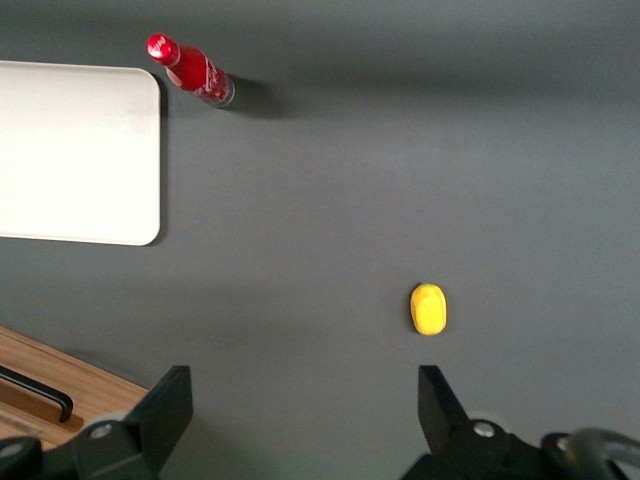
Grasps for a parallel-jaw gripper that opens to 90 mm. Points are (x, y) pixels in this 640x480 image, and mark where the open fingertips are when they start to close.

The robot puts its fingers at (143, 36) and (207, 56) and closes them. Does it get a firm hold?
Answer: Yes

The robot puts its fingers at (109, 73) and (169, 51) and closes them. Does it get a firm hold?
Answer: No

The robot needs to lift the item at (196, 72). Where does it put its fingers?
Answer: [[140, 61], [205, 47]]

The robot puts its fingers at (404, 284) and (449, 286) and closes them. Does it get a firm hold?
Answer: No

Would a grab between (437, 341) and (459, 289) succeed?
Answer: No

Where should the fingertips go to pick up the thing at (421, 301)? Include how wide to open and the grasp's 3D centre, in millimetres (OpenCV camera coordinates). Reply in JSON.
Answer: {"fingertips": [[403, 306], [448, 305]], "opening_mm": 69, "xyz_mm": [158, 102, 598]}

